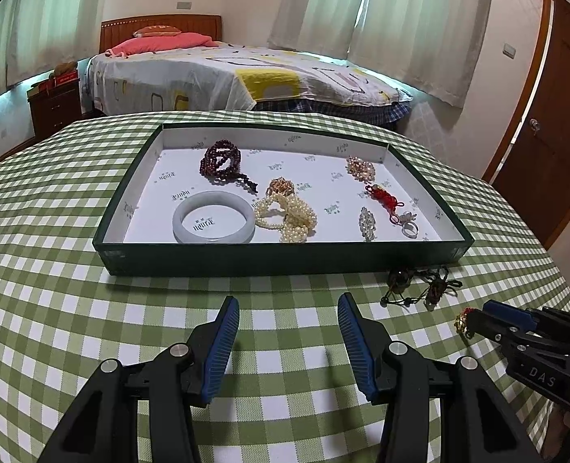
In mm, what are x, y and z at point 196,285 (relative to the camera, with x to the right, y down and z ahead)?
(-62, 37, 164)

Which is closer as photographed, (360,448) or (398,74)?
(360,448)

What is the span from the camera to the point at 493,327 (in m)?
0.13

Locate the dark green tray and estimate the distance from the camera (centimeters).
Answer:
(286, 257), 16.6 centimeters

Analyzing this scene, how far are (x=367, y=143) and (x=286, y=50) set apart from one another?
203.2 cm

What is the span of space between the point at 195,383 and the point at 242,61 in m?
0.86

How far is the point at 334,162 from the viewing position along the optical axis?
0.34 m

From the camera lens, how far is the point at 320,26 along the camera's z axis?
1.44 metres

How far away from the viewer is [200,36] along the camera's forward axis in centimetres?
164.0

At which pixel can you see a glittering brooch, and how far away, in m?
(362, 169), 0.320 m

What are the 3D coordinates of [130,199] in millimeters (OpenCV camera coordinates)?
(-140, -30, 195)

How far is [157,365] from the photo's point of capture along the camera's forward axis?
65 millimetres

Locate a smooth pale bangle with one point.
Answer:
(213, 222)

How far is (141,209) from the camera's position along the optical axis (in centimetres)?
20.6

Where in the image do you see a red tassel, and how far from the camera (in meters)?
(383,199), 0.276 meters

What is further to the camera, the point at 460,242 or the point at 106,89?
the point at 106,89

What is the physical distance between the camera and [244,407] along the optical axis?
0.11 meters

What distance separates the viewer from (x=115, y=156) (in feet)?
0.90

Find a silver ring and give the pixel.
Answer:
(410, 226)

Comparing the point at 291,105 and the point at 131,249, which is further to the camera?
the point at 291,105

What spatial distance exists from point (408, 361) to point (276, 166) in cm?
26.6

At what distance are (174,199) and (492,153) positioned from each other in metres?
1.89

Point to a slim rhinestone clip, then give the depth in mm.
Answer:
[367,222], 237 mm
